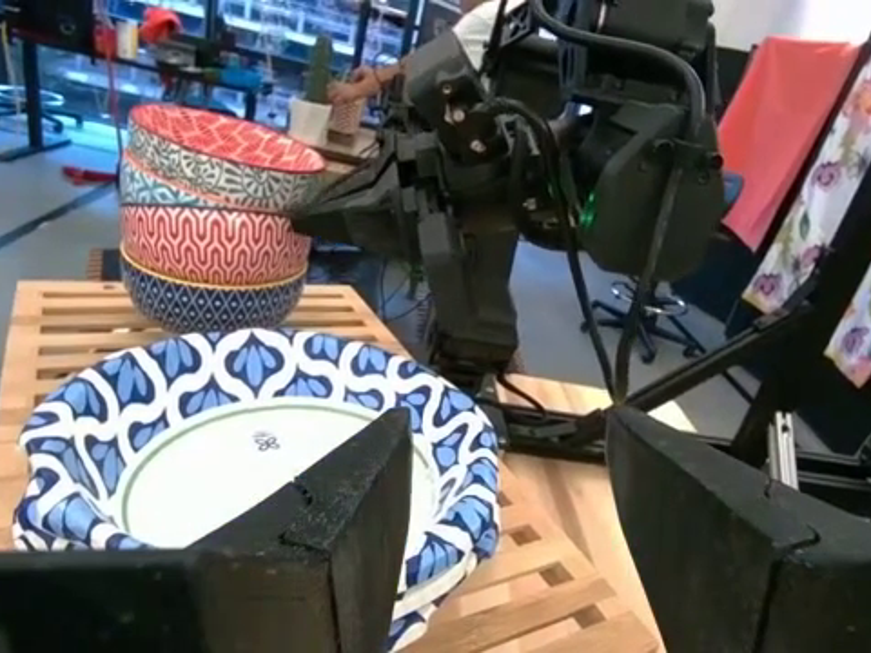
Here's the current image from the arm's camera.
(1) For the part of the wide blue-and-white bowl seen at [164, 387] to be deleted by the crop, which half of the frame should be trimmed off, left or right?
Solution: left
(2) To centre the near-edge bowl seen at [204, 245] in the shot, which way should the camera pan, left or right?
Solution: left
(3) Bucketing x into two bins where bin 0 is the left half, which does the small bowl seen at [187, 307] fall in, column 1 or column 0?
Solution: column 0
